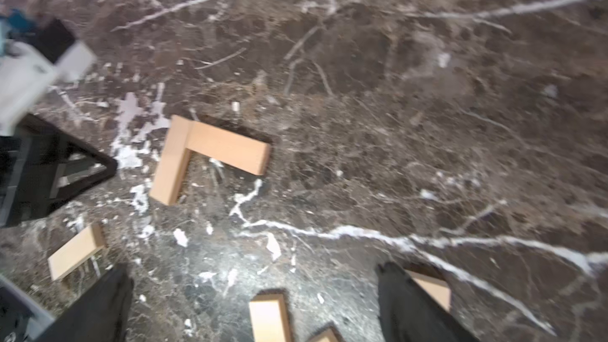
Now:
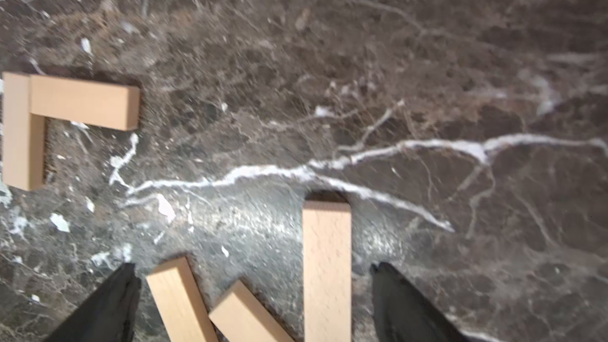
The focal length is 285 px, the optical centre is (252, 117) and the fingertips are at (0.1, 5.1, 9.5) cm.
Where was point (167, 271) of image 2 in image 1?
[267, 302]
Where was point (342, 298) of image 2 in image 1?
out of view
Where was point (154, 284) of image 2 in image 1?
[254, 312]
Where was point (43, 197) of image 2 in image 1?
[172, 213]
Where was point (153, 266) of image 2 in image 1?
[251, 295]
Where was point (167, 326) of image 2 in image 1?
out of view
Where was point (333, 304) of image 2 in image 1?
out of view
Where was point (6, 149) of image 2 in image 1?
[159, 170]
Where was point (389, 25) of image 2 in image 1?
[494, 136]
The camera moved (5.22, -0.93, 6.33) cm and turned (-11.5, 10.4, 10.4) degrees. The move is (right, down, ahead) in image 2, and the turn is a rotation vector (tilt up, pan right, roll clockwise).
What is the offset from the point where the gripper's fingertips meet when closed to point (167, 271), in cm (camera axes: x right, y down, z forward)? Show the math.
Same point in image 1: (267, 302)
Lens distortion: small
Without the rotation = (267, 302) rotated by (11.5, -10.4, -10.4) degrees = (241, 228)
Parallax in x = 241 - 167 = 74 px
Pixels from centre = 241 - 252 = -11 px
Depth = (focal length * move right - pixels from centre * move ahead) / parallax = (285 * 5.22 - (-11) * 6.33) / 74 = (1487.7 - (-69.63)) / 74 = 1557.33 / 74 = 21.0 cm
Right of the camera: about -6.4 cm
Down from the camera: about 10.5 cm
Offset = (right, down, depth) - fingertips = (-6.4, 10.5, 21.0) - (0.1, 5.1, 9.5) = (-6.5, 5.4, 11.5) cm
Between the fingers? no
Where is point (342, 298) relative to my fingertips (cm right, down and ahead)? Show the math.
Same point in image 1: out of view, so can't triangulate
Depth: about 18.1 cm
Right of the camera: about 5.7 cm
Down from the camera: about 10.7 cm
Offset = (right, down, depth) - fingertips = (5.7, 10.7, 18.1) - (0.1, 5.1, 9.5) = (5.6, 5.6, 8.6) cm
Between the fingers? no
